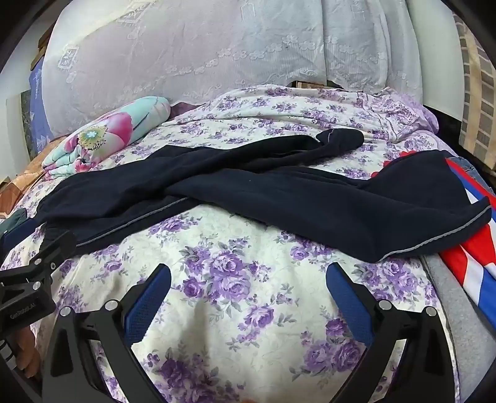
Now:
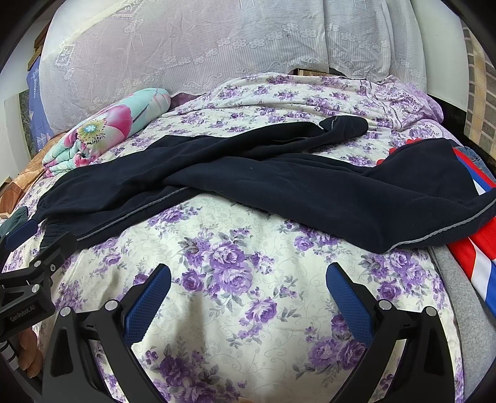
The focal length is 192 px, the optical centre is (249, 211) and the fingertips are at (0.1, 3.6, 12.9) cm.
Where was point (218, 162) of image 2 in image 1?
[217, 174]
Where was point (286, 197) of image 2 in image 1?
[282, 210]
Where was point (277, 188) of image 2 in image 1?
[274, 201]
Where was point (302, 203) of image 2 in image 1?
[298, 215]
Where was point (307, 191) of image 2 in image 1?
[303, 203]
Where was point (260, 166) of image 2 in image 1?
[258, 179]
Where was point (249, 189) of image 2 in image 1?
[247, 201]
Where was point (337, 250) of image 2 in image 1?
[331, 260]
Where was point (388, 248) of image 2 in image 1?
[381, 257]
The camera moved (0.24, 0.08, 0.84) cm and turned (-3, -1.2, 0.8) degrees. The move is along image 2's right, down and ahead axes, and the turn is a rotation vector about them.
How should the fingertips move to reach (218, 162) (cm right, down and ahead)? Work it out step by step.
Same point in image 1: (217, 174)
Lens distortion: small
Corrected for the turn = (217, 174) rotated by (3, 1.2, -0.8) degrees = (220, 164)
Parallax in x = 220 - 218 = 2 px, too small to triangulate
Depth by eye ≈ 23.2 cm
Right of the camera ≈ -3.9 cm
Down from the camera ≈ -6.2 cm
From the fingertips = (right, down, depth) - fingertips = (-3.9, -6.2, 23.2) - (0.1, 3.6, 12.9) = (-4.0, -9.8, 10.3) cm
Between the fingers? no
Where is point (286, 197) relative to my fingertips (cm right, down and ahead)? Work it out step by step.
Same point in image 1: (282, 210)
Lens distortion: small
Corrected for the turn = (282, 210) rotated by (3, 1.2, -0.8) degrees = (286, 199)
Parallax in y = 199 - 197 = 2 px, too small to triangulate
Depth by eye ≈ 17.5 cm
Right of the camera = (x - centre x) × depth / focal length = (286 - 249) × 17.5 / 192 = 3.4 cm
Down from the camera = (y - centre y) × depth / focal length = (197 - 211) × 17.5 / 192 = -1.3 cm
From the fingertips = (right, down, depth) - fingertips = (3.4, -1.3, 17.5) - (0.1, 3.6, 12.9) = (3.3, -4.9, 4.6) cm
Between the fingers? no
